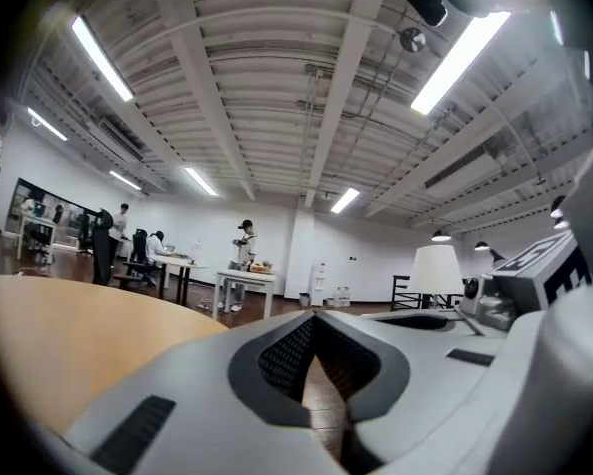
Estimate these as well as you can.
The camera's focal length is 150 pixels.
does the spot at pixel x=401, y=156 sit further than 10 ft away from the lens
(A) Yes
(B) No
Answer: B
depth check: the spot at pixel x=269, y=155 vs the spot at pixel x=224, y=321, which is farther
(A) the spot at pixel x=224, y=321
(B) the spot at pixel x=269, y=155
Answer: B
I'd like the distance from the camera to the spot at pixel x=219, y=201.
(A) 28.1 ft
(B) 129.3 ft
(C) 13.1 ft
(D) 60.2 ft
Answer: C
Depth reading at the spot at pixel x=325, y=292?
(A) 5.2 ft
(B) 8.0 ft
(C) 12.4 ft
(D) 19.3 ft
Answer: C
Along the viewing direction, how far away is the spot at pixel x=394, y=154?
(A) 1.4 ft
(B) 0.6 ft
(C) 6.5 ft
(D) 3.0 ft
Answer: C
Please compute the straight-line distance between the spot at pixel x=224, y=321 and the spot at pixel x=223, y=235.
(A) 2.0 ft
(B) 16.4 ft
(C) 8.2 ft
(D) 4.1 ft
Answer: C
